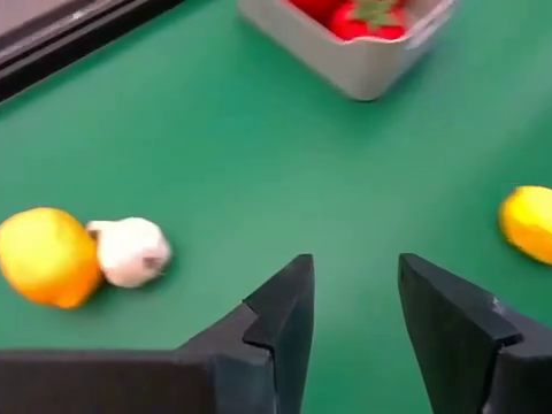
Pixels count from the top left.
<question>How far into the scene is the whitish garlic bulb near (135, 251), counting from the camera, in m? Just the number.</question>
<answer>0.245</answer>
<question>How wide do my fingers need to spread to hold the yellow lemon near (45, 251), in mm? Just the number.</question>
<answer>70</answer>
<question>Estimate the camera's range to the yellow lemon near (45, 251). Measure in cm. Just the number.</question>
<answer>23.0</answer>
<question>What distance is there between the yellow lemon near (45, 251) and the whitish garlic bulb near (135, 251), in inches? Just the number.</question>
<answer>2.0</answer>
